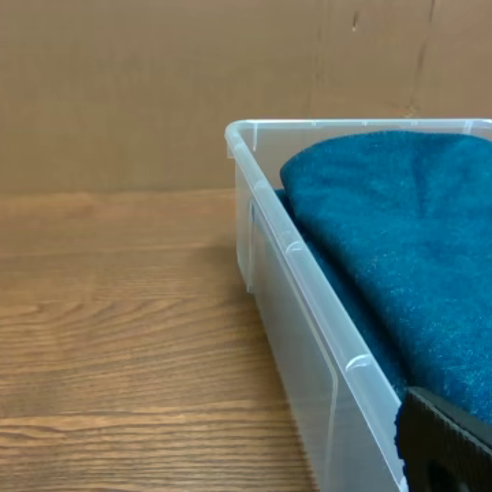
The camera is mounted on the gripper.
Distance, please: fingertips to the blue denim cloth seen at (468,252). Give it in metres. Round it. Number only.
0.22
